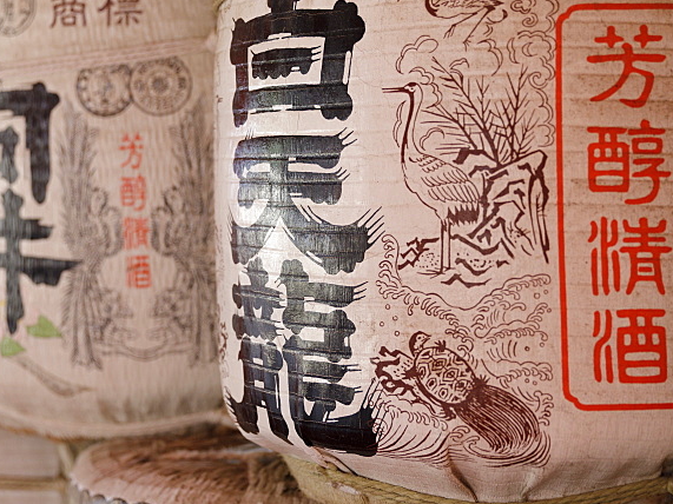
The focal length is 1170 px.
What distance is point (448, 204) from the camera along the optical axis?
2.29 feet

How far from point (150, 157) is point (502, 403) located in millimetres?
442

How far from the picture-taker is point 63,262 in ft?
3.34

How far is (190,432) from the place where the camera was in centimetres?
109

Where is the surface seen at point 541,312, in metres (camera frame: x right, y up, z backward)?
(0.12, -0.04, -0.69)

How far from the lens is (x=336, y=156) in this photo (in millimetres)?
729

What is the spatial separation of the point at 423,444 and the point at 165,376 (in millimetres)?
369

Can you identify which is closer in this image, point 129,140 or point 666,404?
point 666,404

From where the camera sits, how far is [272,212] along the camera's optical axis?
77 centimetres

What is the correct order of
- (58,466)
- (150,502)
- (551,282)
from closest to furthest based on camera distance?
(551,282) → (150,502) → (58,466)

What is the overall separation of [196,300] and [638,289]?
0.45 m

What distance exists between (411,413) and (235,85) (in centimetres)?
27

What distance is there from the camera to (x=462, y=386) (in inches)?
27.6

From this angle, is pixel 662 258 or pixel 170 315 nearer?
pixel 662 258

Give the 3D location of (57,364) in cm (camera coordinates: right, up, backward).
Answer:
(-25, -10, -102)

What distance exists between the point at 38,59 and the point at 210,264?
0.23 metres

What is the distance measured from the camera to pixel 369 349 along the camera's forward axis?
72cm

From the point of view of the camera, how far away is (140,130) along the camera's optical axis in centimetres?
101

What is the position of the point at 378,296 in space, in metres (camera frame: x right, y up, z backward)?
(0.03, -0.03, -0.71)

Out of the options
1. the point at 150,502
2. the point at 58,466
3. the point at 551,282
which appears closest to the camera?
the point at 551,282

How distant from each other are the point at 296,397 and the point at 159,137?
0.34 metres

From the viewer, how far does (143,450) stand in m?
1.04

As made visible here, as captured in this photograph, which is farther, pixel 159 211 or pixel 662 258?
pixel 159 211
